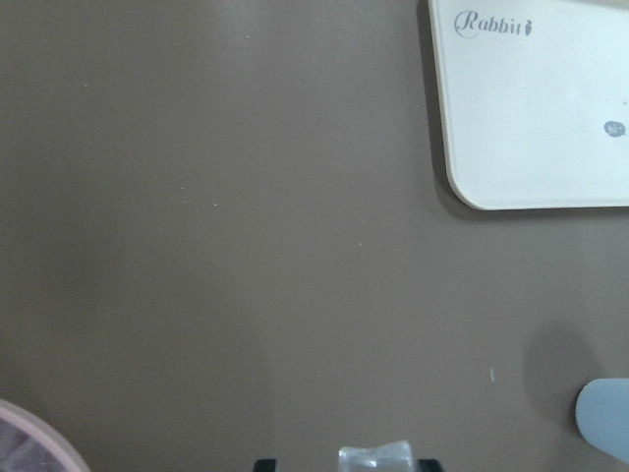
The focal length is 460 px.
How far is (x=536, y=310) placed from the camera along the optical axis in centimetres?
39.1

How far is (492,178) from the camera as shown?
0.394 meters

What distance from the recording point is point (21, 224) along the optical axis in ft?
0.926

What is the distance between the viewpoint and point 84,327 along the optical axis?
0.285 metres

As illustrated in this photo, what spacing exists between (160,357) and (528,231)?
12.43 inches

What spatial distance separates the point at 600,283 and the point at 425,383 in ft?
0.661

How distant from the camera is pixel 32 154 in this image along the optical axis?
11.41 inches

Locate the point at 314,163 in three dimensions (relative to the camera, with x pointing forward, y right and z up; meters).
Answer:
(0.347, -0.001, 0.057)

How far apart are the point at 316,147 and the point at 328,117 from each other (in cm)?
2.7

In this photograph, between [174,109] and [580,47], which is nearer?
[174,109]

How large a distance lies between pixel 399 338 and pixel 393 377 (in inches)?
1.13

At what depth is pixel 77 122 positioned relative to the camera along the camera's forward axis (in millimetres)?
300

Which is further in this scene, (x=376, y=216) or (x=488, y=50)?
(x=488, y=50)

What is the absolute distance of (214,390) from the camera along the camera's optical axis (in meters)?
0.303

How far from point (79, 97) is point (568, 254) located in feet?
1.355

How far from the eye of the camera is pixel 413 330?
35.3 centimetres

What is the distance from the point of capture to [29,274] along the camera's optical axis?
0.280 meters

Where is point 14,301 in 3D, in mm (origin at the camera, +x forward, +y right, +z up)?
(276, -182, -38)

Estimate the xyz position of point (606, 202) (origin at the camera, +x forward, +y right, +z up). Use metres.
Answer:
(0.425, 0.272, 0.034)

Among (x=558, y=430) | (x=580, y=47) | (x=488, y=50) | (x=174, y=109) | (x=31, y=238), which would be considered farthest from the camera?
(x=580, y=47)

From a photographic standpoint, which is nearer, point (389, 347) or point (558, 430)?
point (389, 347)

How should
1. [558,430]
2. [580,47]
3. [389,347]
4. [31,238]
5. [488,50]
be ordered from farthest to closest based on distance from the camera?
[580,47]
[488,50]
[558,430]
[389,347]
[31,238]

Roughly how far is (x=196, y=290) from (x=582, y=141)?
378 millimetres
